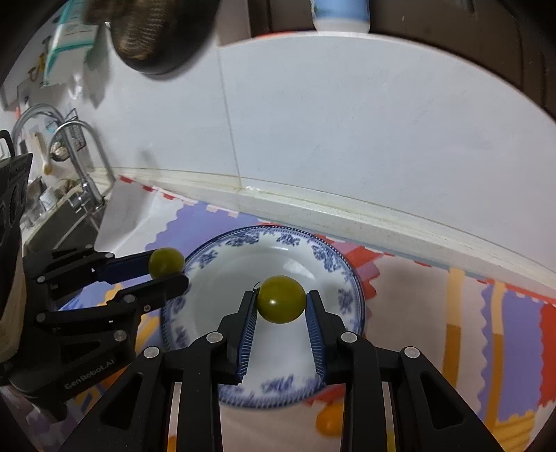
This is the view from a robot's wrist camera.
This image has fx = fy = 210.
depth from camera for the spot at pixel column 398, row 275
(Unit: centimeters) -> 22.2 centimeters
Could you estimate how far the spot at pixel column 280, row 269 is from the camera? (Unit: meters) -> 0.245 meters
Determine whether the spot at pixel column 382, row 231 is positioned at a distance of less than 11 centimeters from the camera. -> No
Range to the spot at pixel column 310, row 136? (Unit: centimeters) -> 20.7 centimeters
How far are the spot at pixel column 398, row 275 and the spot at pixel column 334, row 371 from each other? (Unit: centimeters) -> 20.1 centimeters
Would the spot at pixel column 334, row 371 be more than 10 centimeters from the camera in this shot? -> No
